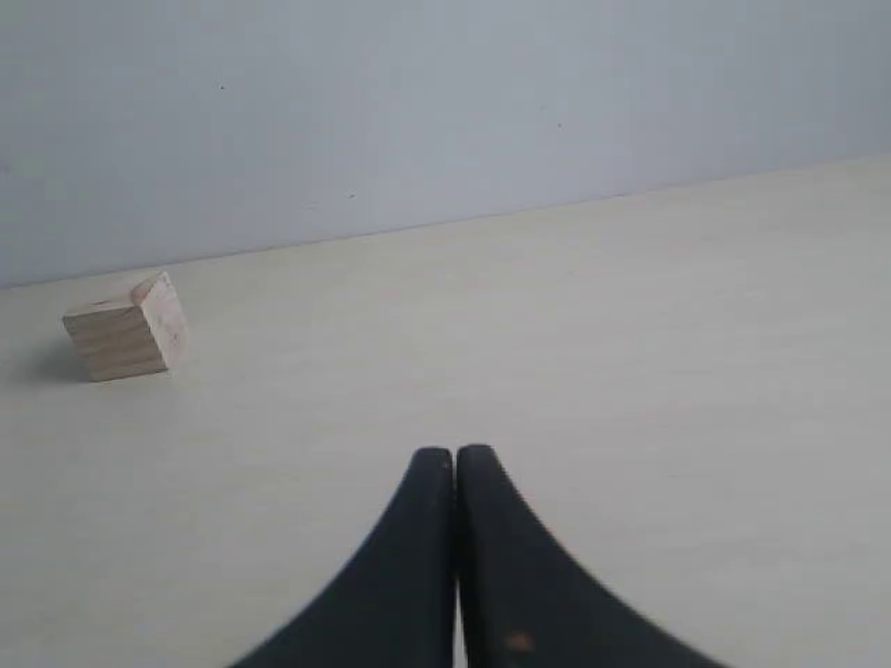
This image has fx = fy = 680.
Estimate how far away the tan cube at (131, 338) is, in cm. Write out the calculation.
Actual size ≈ 6.4 cm
Edge pixels: (115, 297), (146, 373)
Size in pixels = √((146 - 115)² + (373 - 297)²) = 82 px
Distance from the camera = focal length · actual size / size in pixels = 680 · 6.4 / 82 = 53.1 cm
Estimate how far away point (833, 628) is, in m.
0.282
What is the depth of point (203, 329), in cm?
58.0
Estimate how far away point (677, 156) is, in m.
0.666
